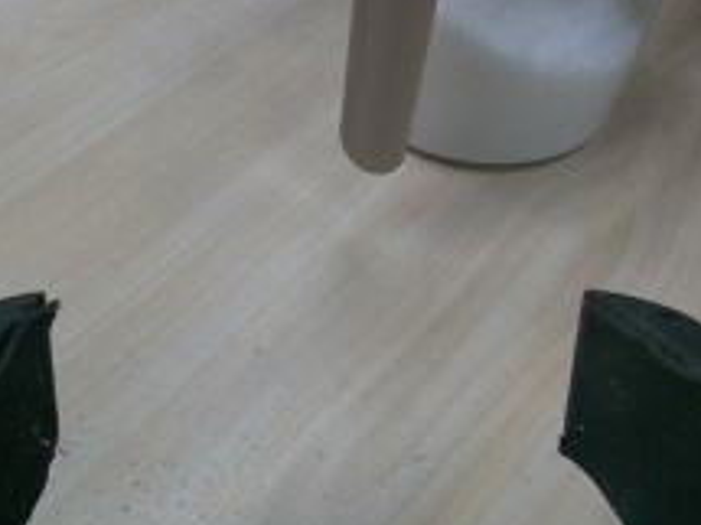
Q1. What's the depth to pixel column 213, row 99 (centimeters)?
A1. 22.1 centimeters

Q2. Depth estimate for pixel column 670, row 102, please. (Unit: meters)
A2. 0.231 meters

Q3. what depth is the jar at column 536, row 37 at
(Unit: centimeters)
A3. 17.8 centimeters

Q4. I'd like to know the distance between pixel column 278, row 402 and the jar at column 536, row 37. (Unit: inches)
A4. 4.2 inches

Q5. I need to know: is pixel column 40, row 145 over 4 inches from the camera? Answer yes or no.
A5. Yes

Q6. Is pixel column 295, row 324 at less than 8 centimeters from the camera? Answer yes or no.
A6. No

